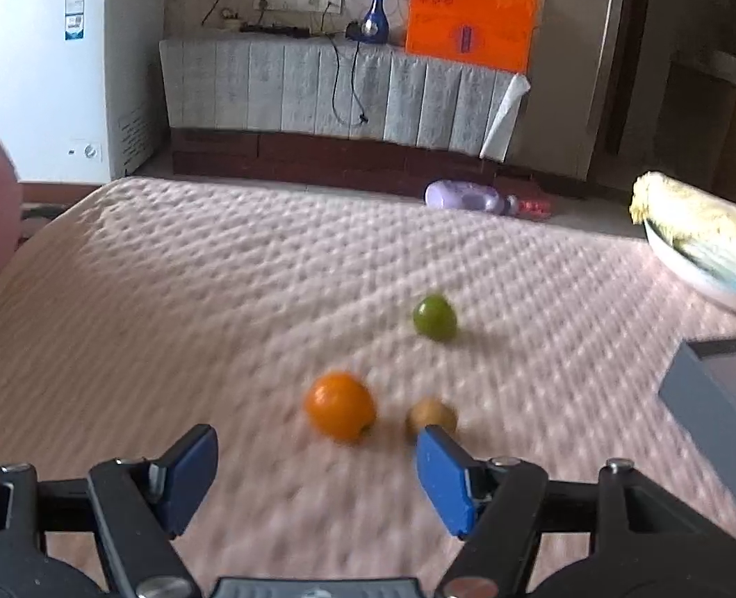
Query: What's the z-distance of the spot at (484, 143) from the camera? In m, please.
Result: 1.68 m
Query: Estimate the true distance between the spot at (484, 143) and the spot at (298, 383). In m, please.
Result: 1.59 m
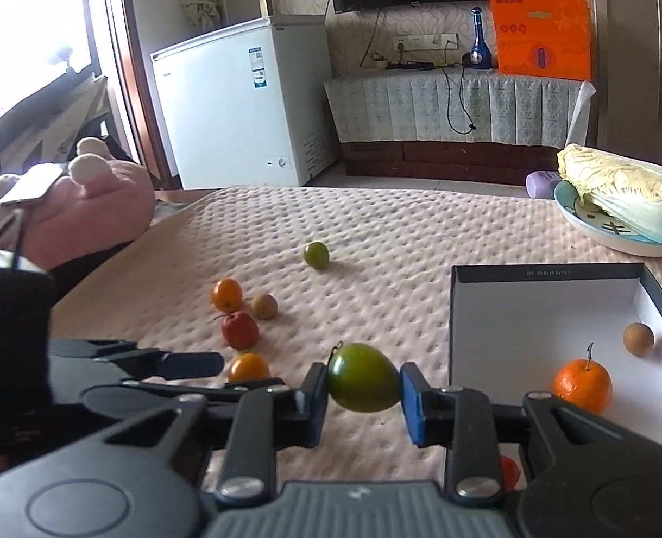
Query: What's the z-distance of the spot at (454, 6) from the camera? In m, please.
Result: 1.66 m
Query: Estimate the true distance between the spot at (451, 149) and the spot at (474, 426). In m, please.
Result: 1.80 m
